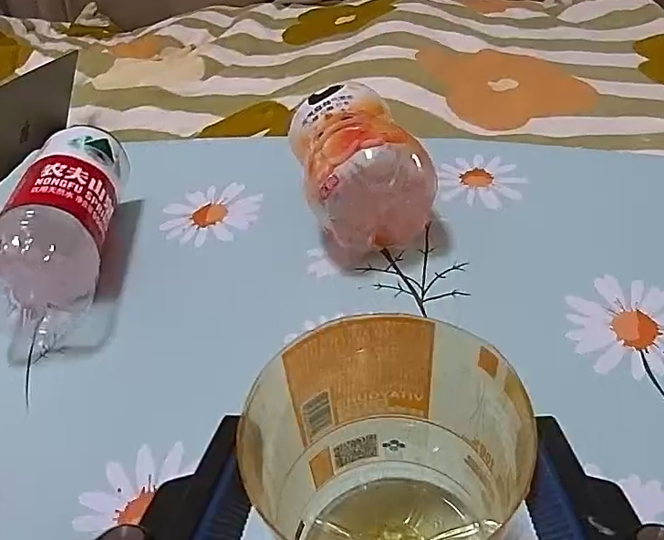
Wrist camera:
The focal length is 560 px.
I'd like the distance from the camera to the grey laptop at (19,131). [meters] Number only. 0.776
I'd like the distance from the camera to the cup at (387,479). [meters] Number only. 0.141
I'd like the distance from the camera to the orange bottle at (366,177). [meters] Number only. 0.238
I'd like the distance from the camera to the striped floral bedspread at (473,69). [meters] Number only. 0.867
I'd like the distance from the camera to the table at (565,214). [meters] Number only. 0.278
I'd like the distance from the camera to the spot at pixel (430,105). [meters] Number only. 0.763
